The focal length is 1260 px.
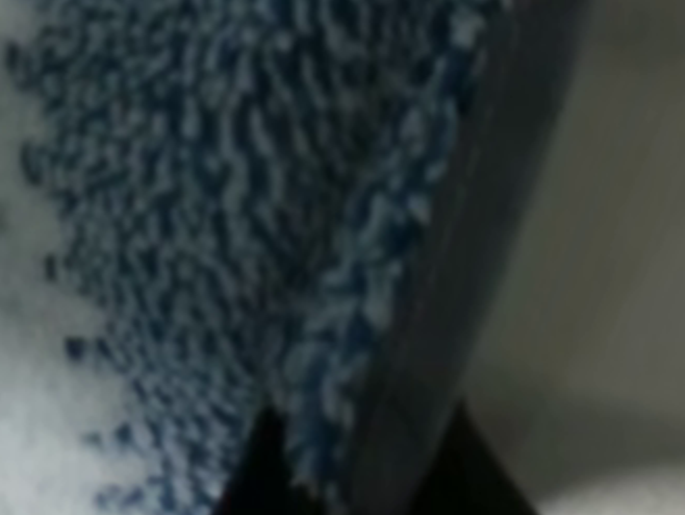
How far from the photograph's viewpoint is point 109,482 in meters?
0.125

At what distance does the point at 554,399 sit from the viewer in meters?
0.117

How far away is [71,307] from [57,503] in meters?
0.021

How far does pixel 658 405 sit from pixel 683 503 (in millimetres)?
10

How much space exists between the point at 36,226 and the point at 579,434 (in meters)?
0.053

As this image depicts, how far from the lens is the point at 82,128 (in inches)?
4.36

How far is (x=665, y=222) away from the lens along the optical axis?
0.109 m

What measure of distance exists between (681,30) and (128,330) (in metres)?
0.056

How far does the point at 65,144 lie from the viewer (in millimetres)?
112

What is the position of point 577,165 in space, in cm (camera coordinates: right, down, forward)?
(2.0, -0.8, 10.8)

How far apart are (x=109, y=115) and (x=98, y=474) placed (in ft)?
0.120

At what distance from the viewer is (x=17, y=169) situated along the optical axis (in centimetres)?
11.3

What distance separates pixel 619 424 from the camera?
4.62 inches

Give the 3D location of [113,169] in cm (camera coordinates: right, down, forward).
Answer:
(-2.0, -0.8, 11.1)

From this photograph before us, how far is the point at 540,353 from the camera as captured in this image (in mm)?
116

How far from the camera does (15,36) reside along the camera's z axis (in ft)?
0.356

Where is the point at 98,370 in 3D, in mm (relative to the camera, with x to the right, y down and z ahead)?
(-23, 11, 120)
